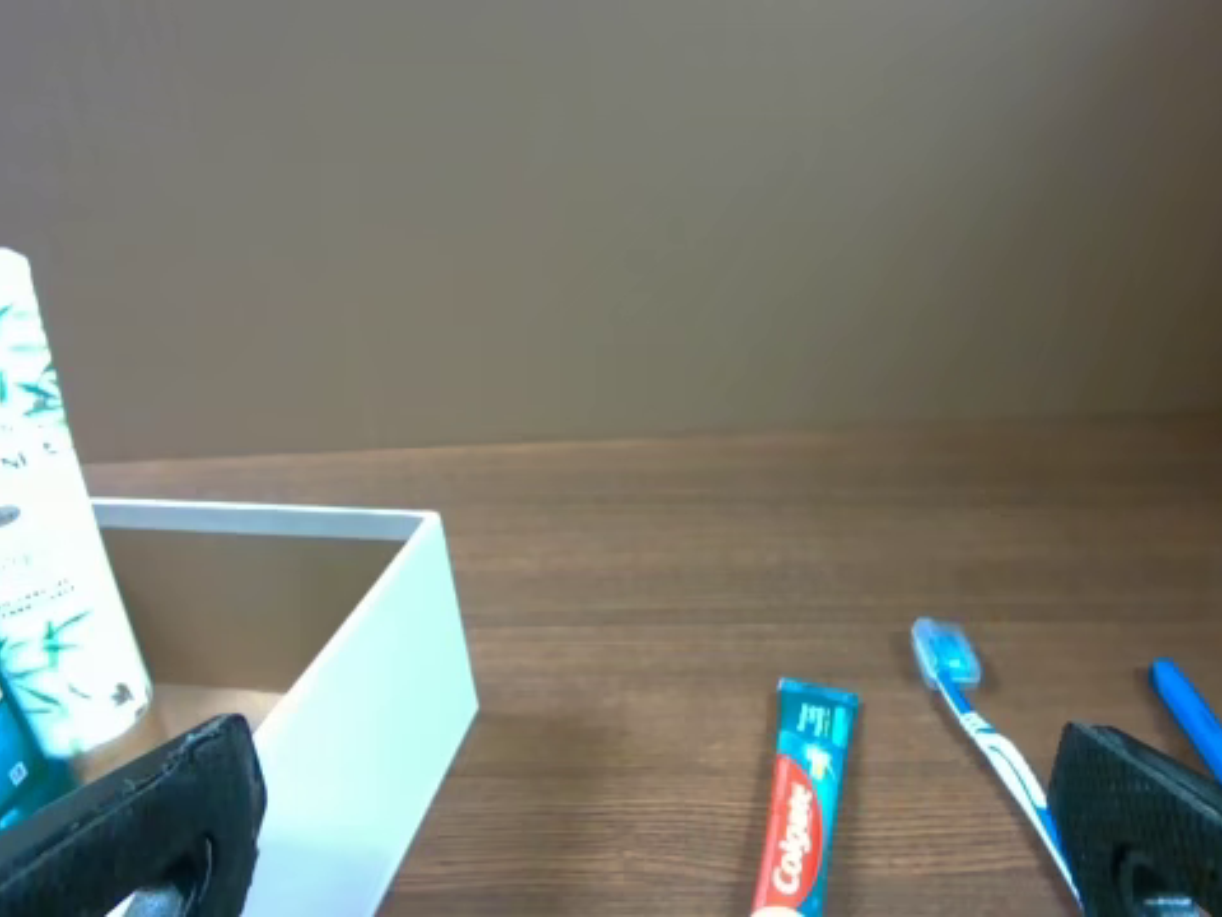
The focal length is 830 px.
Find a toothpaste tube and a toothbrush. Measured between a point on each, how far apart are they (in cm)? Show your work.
Toothpaste tube: pixel (818, 709), depth: about 35.0 cm
Toothbrush: pixel (948, 661), depth: about 37.1 cm
Offset across the image: about 6.4 cm
Depth offset = 37.1 - 35.0 = 2.1 cm
Distance = sqrt(offset across the image^2 + depth offset^2) = sqrt(6.4^2 + 2.1^2) = 6.7 cm
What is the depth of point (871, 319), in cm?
59.7
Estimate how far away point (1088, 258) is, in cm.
58.0
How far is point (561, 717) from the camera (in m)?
0.364
